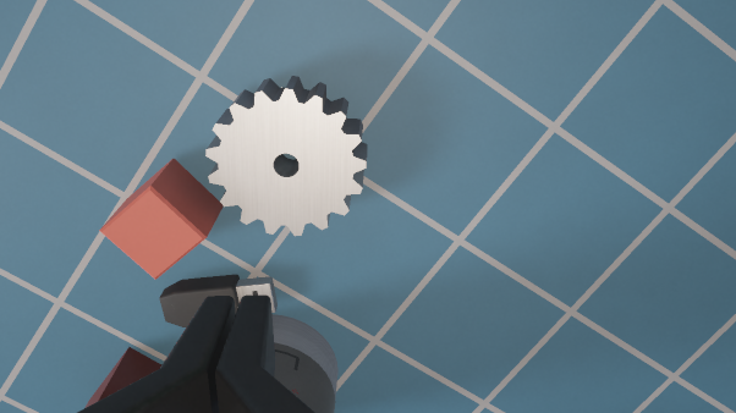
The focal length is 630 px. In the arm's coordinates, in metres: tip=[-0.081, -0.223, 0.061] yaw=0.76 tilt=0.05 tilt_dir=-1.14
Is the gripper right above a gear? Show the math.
Gear: at (281, 177)
Where the gripper would land: (303, 143)
Offset right in the picture ≈ -0.008 m
Offset up in the picture ≈ -0.011 m
Picture right, in the arm's axes = (cos(yaw), sin(yaw)) = (cos(0.76), sin(0.76)) = (0.725, 0.689)
Picture up, in the arm's axes = (-sin(yaw), cos(yaw)) = (-0.689, 0.725)
Move = offset right × picture right + offset up × picture up = -0.008 × (0.725, 0.689) + (-0.011) × (-0.689, 0.725) = (0.002, -0.013) m
Target = tip + move = (-0.081, -0.223) + (0.002, -0.013) = (-0.079, -0.236) m
Distance to move = √(0.002² + (-0.013)²) = 0.013 m
Lined up (within 0.02 m)? 0.013 < 0.02, so yes
